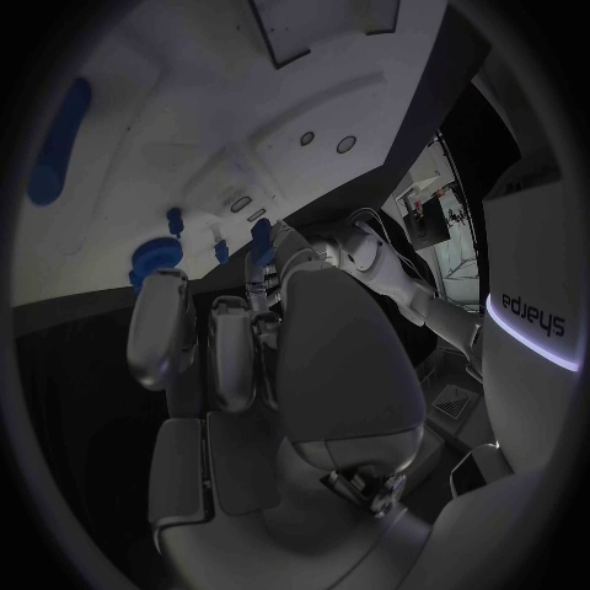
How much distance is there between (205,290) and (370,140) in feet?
1.546

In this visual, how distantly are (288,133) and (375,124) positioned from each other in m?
0.097

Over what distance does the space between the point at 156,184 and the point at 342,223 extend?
47.3 centimetres

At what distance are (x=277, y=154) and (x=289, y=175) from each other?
0.120 feet

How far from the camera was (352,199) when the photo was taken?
1.065 feet

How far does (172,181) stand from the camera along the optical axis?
0.094 m

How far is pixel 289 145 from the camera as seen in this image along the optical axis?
0.377 ft

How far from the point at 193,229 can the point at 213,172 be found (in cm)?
8.0

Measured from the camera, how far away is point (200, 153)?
0.089 metres

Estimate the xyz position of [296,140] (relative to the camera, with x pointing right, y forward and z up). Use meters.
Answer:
(0.004, 0.113, 0.101)

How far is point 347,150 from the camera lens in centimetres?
14.6

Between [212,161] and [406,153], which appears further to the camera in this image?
[406,153]

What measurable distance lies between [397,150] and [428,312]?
1.395 feet

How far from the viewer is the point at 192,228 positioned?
16.0 centimetres

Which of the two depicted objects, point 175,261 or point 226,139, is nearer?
point 226,139

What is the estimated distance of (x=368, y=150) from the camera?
16.0cm

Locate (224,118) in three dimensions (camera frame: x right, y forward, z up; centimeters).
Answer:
(-4.2, 7.6, 8.8)

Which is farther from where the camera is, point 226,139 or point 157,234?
point 157,234

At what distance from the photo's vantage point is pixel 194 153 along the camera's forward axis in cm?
8.6

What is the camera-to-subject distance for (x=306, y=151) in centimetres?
13.0

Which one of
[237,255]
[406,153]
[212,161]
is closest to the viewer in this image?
[212,161]

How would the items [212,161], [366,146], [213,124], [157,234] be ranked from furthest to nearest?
[366,146]
[157,234]
[212,161]
[213,124]

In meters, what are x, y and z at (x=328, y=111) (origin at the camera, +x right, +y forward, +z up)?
(0.028, 0.094, 0.111)
